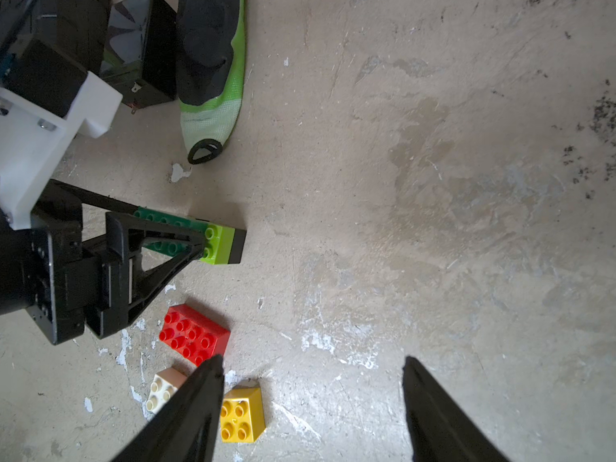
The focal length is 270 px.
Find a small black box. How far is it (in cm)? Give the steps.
Position in the image: (144, 48)
Edge pixels: (105, 51), (175, 51)
Apparent size = 175 - 105 = 70 px
Actual size ≈ 7.5 cm
Depth = focal length × actual size / apparent size = 270 × 7.5 / 70 = 28.9 cm
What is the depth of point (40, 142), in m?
0.148
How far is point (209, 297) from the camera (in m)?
0.277
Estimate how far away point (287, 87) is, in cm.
27.4
